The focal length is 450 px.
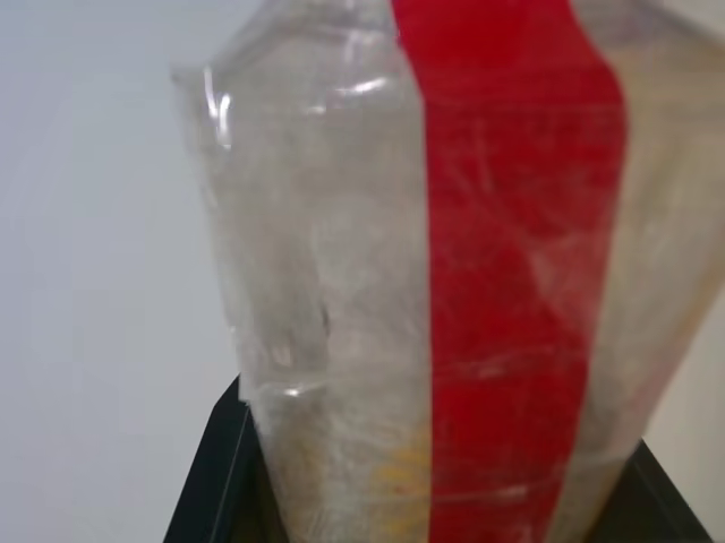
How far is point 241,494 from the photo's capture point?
0.196 ft

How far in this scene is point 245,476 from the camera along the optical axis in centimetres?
6.2

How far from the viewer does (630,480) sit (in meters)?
0.069

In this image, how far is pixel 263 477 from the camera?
2.58 inches

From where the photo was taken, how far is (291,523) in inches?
2.67

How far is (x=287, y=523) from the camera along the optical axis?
68 mm

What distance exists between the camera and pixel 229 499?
58 millimetres

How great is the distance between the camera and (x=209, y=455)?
0.215ft
